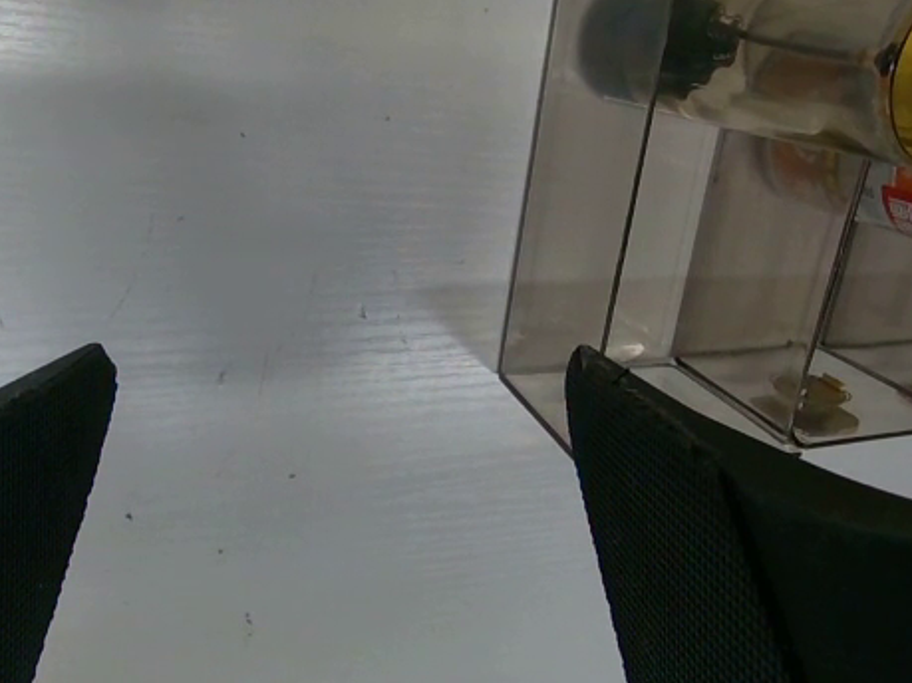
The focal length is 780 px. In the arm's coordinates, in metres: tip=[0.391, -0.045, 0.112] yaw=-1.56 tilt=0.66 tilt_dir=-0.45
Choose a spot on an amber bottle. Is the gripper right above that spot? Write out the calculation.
Amber bottle: at (803, 36)
Going straight down, the gripper lands at: (241, 233)
Gap right in the image ≈ 0.113 m
Gap up in the image ≈ 0.060 m
Image right, in the arm's axes = (cos(yaw), sin(yaw)) = (cos(-1.56), sin(-1.56)) = (0.011, -1.000)
Image up, in the arm's axes = (-sin(yaw), cos(yaw)) = (1.000, 0.011)
Move = gap right × image right + gap up × image up = 0.113 × (0.011, -1.000) + 0.060 × (1.000, 0.011) = (0.061, -0.112) m
Target = tip + move = (0.391, -0.045) + (0.061, -0.112) = (0.452, -0.157) m
Distance to move = √(0.061² + (-0.112)²) = 0.128 m
Lined up (within 0.02 m)? 0.128 ≥ 0.02, so no
